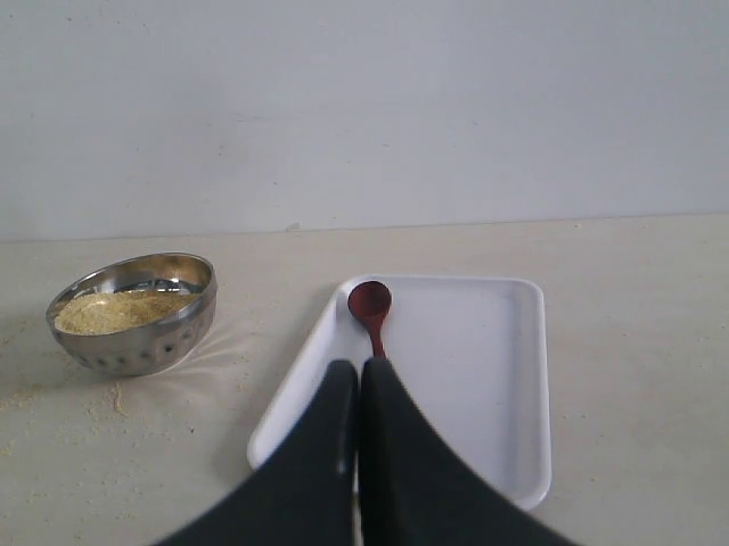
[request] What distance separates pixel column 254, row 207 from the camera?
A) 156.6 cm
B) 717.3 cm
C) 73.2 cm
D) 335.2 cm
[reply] C) 73.2 cm
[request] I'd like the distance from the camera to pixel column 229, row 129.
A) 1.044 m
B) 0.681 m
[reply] B) 0.681 m
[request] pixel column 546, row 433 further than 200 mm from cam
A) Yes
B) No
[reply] A) Yes
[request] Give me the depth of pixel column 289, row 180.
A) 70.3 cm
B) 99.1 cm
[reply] A) 70.3 cm
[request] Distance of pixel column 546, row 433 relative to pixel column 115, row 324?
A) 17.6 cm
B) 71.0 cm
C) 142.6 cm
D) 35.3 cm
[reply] D) 35.3 cm
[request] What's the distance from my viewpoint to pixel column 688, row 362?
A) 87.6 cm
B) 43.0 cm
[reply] B) 43.0 cm
